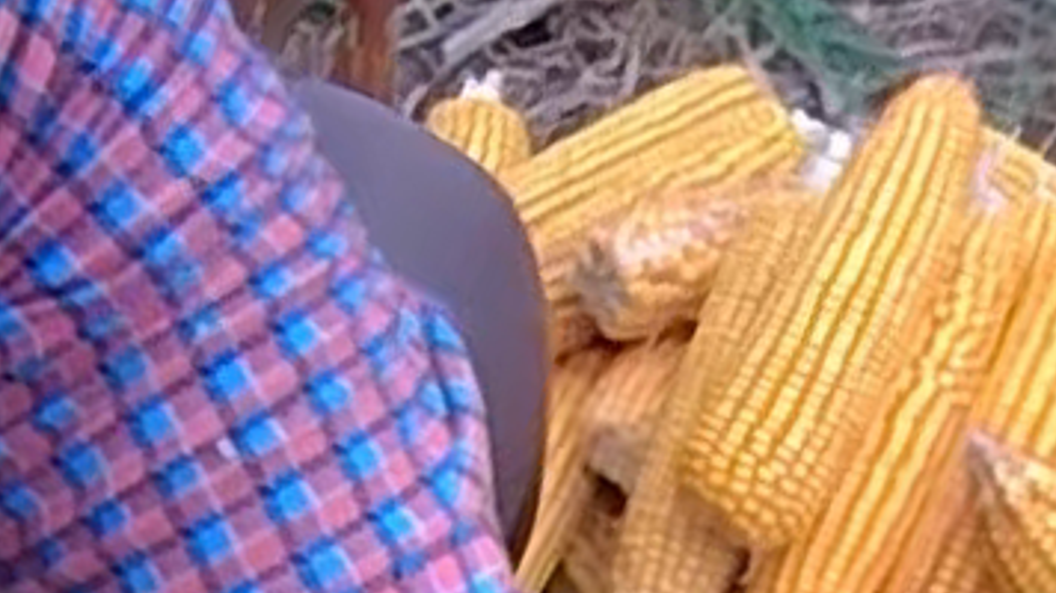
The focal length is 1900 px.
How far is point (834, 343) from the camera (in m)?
0.701
